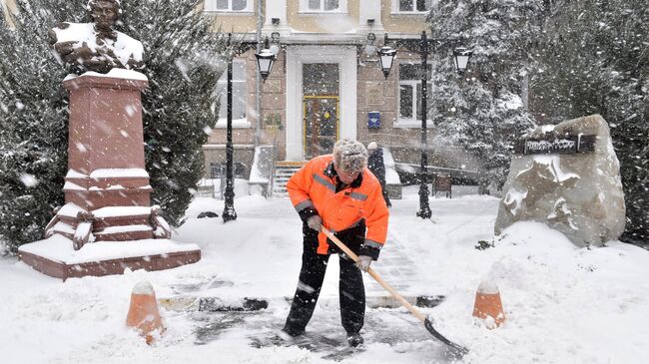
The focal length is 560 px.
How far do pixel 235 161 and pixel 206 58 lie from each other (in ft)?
42.8

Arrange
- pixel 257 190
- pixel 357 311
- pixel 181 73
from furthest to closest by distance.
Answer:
pixel 257 190, pixel 181 73, pixel 357 311

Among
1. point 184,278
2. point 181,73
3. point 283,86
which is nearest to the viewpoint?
point 184,278

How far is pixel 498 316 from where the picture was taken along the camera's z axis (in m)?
4.72

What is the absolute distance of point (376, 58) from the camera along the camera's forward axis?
21.7 metres

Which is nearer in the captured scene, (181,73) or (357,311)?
(357,311)

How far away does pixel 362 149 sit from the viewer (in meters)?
4.40

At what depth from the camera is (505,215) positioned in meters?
8.42

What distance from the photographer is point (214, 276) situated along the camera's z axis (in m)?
6.75

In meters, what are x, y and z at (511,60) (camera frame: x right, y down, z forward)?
(6.43, -4.19, 19.28)

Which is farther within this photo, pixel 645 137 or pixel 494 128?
pixel 494 128

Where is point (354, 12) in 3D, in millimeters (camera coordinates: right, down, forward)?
(1190, -6631, 21922)

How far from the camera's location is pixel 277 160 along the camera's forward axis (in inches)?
858

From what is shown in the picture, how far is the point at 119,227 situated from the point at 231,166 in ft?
17.7

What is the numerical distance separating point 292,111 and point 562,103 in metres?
13.5

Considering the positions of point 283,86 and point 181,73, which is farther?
point 283,86

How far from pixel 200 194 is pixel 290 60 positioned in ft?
21.0

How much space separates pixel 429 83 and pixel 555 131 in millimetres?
14470

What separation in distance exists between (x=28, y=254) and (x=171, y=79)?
10.3ft

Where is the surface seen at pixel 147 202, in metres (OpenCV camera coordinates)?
(-2.30, 0.27, 7.29)

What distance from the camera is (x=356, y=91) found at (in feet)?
72.0

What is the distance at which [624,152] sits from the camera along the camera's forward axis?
343 inches

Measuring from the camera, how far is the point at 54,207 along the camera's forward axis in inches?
301
